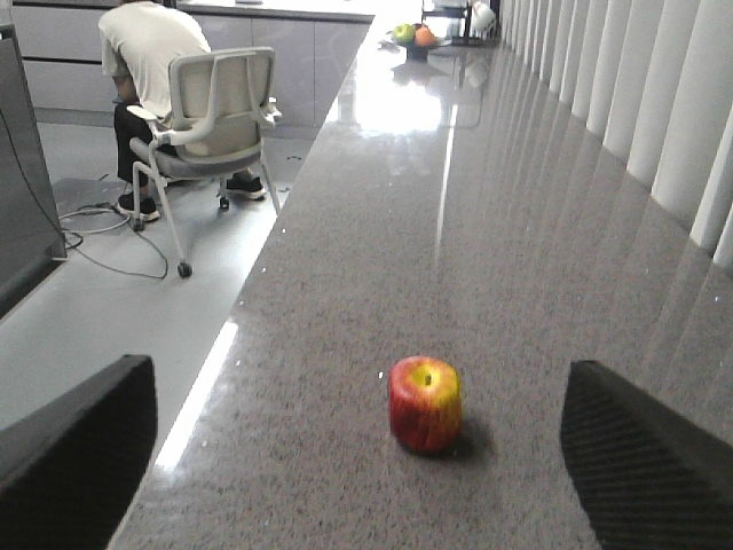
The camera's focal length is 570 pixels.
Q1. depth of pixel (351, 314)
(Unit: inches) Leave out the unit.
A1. 26.8

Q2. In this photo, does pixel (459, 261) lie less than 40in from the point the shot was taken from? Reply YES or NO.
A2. YES

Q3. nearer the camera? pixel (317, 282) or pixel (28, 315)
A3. pixel (317, 282)

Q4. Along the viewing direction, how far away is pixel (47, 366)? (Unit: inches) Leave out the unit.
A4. 71.9

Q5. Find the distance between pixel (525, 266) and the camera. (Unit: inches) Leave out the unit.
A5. 31.4

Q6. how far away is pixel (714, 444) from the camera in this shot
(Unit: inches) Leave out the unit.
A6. 3.5

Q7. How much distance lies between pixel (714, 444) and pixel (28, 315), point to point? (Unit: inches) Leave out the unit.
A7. 92.7

